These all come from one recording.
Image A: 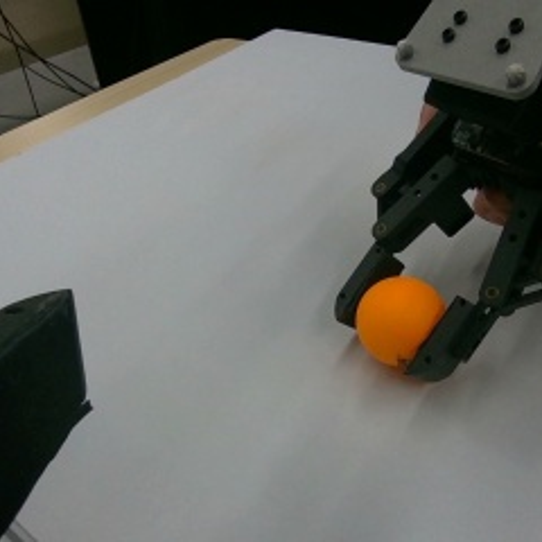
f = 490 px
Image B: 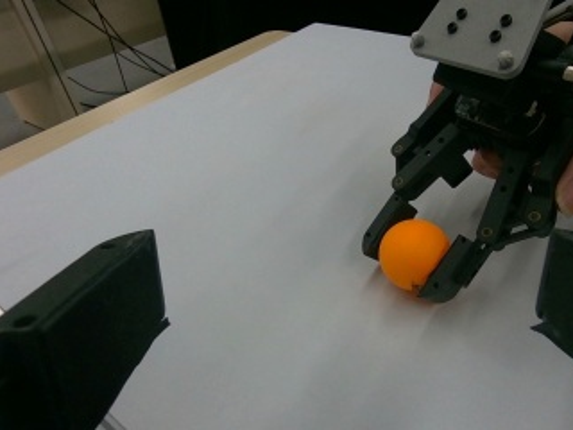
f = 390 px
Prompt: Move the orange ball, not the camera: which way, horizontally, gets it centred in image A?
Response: Left.

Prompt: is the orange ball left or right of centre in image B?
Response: Right.

